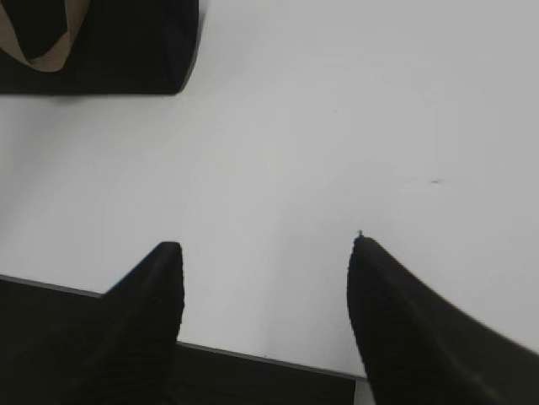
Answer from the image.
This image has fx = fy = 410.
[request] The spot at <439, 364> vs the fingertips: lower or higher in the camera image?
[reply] lower
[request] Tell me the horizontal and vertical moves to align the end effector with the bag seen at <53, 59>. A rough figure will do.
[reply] left 20 cm, then up 2 cm
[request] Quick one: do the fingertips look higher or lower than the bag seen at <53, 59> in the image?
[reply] lower
